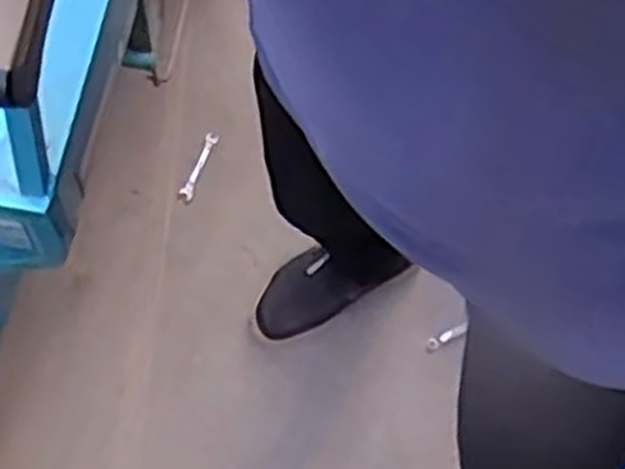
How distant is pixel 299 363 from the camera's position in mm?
1316

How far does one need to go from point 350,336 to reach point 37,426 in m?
0.436

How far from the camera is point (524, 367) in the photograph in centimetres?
70.1

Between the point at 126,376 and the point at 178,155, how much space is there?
331 millimetres

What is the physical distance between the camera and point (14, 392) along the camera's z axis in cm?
124.1

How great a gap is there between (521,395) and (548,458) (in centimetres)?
4.8

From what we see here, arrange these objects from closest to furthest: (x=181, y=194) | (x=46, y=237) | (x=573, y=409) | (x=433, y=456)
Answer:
1. (x=573, y=409)
2. (x=46, y=237)
3. (x=433, y=456)
4. (x=181, y=194)

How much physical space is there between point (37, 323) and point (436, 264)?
82.6cm

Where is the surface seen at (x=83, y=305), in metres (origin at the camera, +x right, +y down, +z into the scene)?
(-0.317, 0.098, 1.307)

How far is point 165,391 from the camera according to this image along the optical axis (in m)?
1.299

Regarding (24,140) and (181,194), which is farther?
(181,194)

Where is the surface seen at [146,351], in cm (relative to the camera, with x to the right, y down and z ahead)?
(-23.0, 16.3, 131.1)

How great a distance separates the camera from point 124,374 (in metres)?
1.294

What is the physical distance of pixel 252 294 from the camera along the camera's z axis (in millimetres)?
1347

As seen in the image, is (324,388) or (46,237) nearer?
(46,237)

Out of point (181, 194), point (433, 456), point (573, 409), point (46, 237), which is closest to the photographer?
point (573, 409)

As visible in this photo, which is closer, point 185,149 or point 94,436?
point 94,436

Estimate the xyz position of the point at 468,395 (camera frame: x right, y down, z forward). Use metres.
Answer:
(0.120, 0.124, 0.729)

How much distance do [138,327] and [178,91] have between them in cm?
35.8

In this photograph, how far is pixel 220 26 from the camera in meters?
1.438

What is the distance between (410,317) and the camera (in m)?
1.323

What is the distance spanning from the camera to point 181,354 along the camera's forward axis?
1.318m

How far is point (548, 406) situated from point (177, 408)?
2.329 feet
